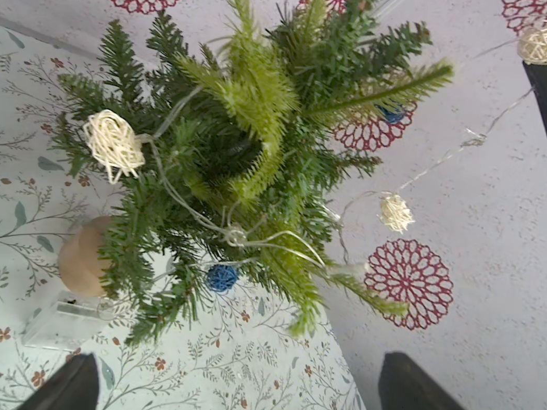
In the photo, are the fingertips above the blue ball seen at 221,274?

No

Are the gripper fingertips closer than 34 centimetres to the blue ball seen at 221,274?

Yes

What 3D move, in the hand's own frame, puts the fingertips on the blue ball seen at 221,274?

2.3 centimetres left; 12.9 centimetres down; 17.8 centimetres forward

